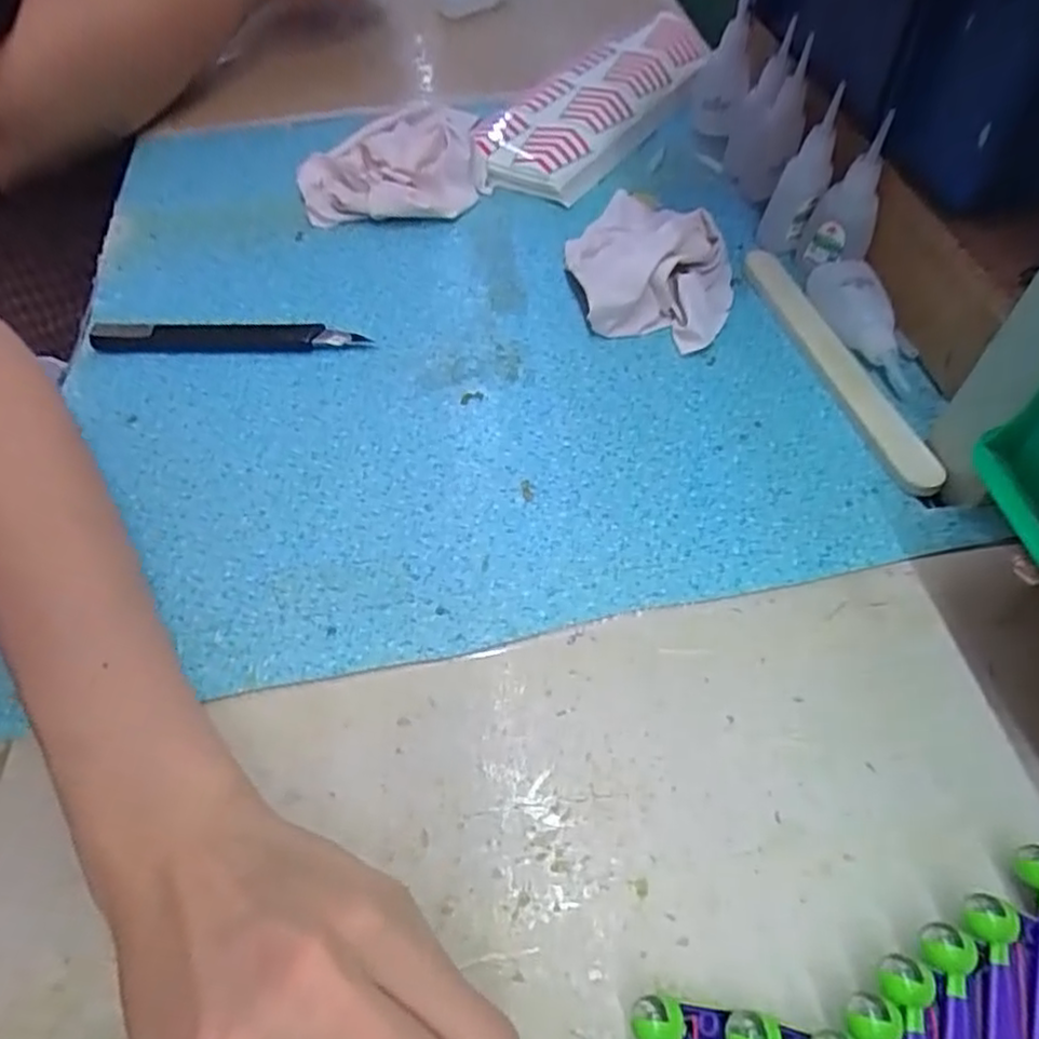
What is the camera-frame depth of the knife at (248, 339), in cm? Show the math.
Edge pixels: (88, 337), (370, 339)
Real span parallel to the image plane: about 15.1 cm
Span in the image = sqrt((370 - 88)^2 + (339 - 337)^2) = 282 px
Focal length: about 720 px
Depth = focal length * real span / span in the image = 720 * 15.1 / 282 = 38.6 cm
